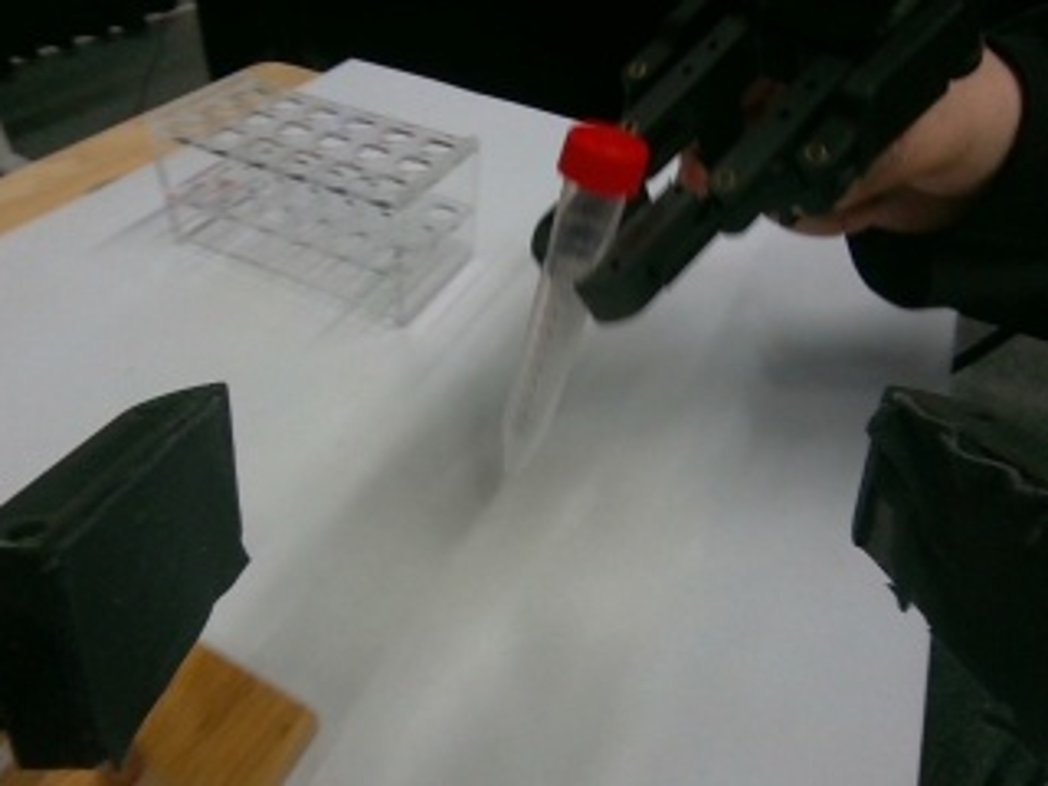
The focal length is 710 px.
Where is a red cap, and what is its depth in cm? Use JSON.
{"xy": [604, 155], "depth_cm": 17.1}
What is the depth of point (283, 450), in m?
0.308
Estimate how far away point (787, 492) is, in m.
0.306
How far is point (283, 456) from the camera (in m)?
0.305
